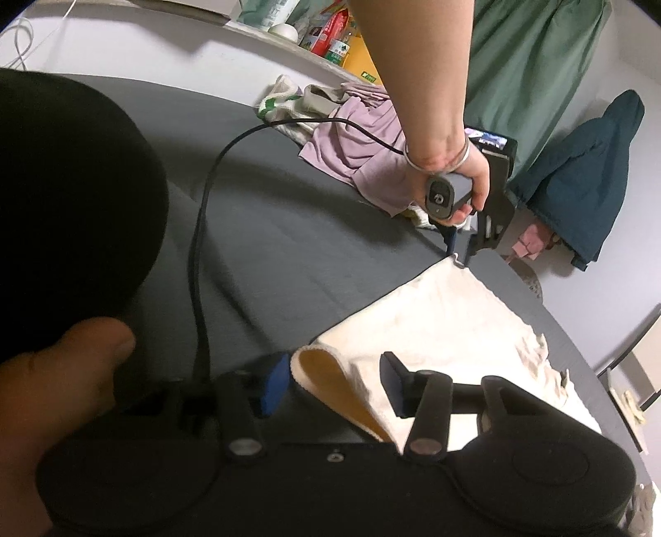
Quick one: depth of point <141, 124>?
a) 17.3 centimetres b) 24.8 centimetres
b)
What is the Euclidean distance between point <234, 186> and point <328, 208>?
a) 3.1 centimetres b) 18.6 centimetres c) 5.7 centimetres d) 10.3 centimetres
d)
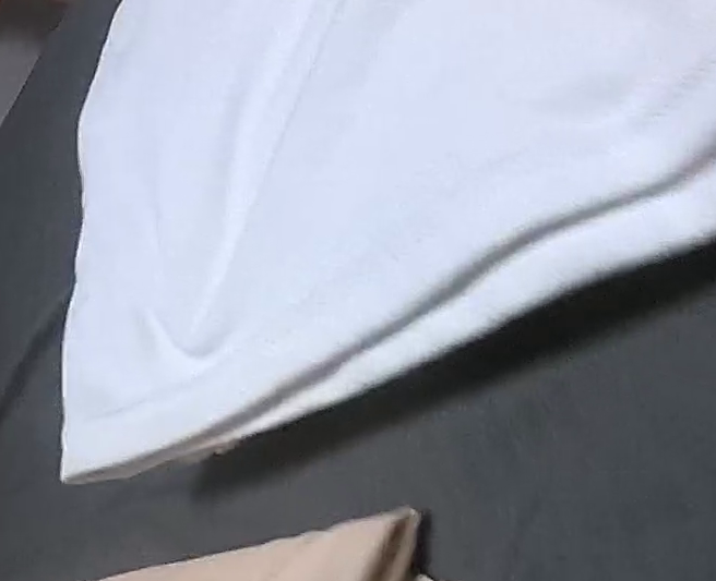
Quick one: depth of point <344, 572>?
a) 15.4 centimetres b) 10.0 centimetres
a)
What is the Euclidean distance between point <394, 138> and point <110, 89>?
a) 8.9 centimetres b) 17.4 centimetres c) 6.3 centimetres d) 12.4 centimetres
d)
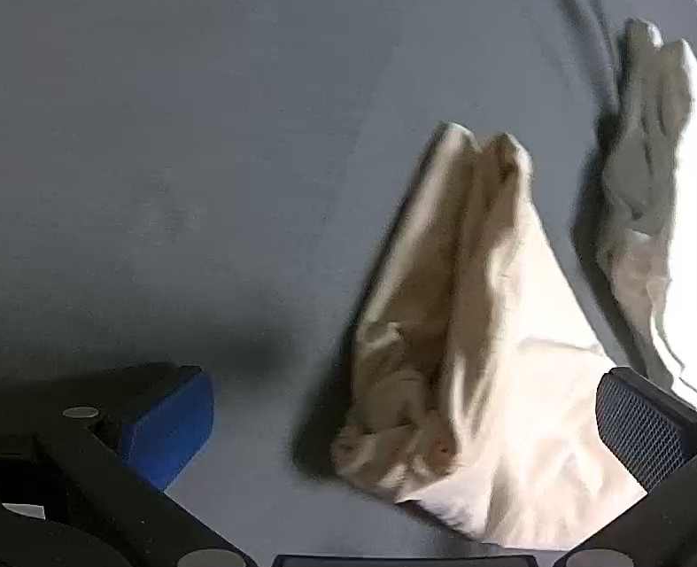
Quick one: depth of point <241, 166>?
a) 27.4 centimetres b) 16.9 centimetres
b)
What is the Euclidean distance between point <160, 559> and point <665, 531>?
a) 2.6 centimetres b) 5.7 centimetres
b)
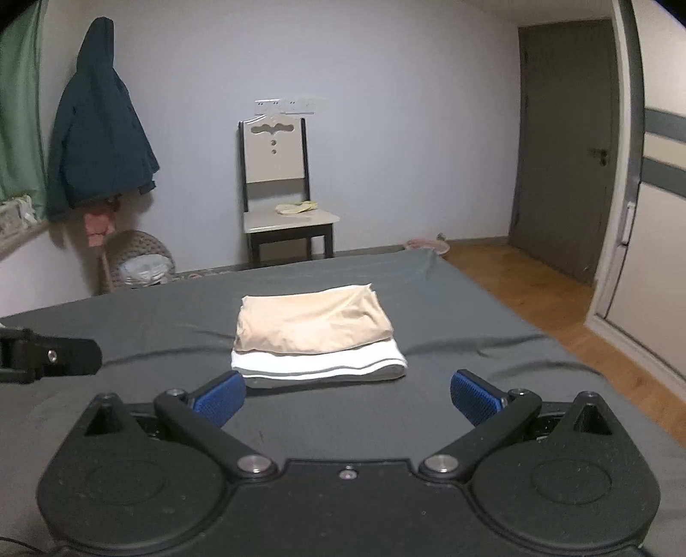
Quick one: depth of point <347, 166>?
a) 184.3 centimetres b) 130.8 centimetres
a)
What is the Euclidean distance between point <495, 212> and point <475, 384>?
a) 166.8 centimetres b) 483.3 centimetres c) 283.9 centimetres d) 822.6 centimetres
c)
